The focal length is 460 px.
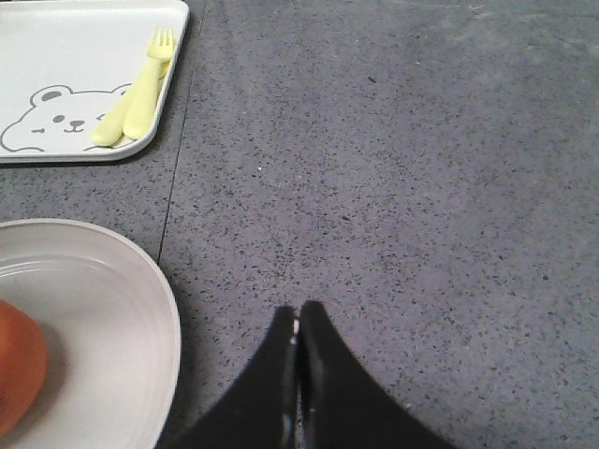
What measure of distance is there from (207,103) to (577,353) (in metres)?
0.33

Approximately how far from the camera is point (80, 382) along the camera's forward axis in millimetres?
243

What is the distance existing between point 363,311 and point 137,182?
0.19 metres

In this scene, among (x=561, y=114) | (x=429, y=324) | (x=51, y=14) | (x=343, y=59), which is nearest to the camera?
(x=429, y=324)

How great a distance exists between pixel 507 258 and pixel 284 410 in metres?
0.26

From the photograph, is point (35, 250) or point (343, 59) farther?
point (343, 59)

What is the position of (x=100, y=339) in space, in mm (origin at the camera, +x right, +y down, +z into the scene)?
(-109, 70, 259)

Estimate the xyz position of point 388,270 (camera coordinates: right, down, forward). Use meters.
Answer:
(0.057, 0.036, 0.287)

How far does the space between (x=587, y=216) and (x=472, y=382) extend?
156mm

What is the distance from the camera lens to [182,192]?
33.8 cm

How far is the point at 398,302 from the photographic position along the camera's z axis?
10.69 inches

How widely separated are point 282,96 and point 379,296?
0.22 meters

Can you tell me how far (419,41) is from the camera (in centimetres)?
48.2

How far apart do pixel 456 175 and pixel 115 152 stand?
0.836 feet

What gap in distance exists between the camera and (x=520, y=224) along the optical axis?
31.1 cm

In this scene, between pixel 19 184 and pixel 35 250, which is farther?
pixel 19 184

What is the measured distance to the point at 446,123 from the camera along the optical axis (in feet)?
1.27

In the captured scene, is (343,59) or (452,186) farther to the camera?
(343,59)

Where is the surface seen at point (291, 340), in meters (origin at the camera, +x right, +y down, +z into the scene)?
(-0.001, 0.026, 0.093)

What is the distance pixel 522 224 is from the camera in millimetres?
311

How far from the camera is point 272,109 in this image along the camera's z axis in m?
0.41

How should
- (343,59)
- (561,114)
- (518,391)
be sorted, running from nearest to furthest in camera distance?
1. (518,391)
2. (561,114)
3. (343,59)

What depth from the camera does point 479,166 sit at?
1.154 ft
